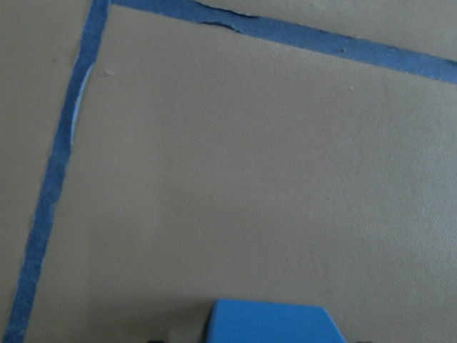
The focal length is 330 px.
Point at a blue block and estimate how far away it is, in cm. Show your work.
Location: (238, 321)
Edge pixels: (210, 321), (333, 321)
Apparent size = 333 - 210 = 123 px
Actual size ≈ 5.1 cm
Distance = focal length · actual size / apparent size = 330 · 5.1 / 123 = 13.7 cm
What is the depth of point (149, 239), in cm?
15.2
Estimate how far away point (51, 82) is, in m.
0.154
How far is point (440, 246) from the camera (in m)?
0.148
